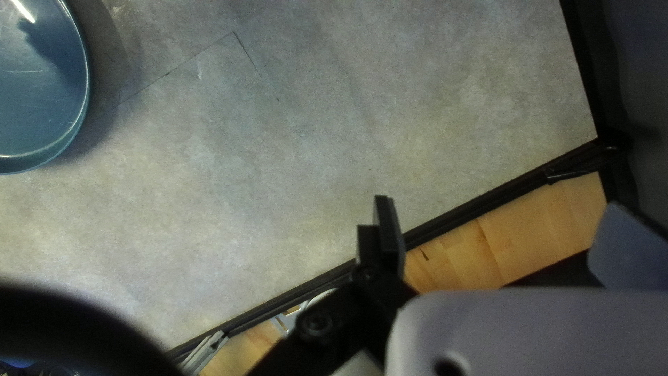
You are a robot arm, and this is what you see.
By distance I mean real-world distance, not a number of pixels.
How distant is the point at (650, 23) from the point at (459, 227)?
~275mm.

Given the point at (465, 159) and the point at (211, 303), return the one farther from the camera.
The point at (211, 303).

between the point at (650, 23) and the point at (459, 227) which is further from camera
The point at (459, 227).

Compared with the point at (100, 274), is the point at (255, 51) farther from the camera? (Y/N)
N.

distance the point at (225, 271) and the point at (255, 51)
~276mm.

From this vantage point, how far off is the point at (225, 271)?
~480mm.

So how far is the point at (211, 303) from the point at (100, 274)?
~144mm.

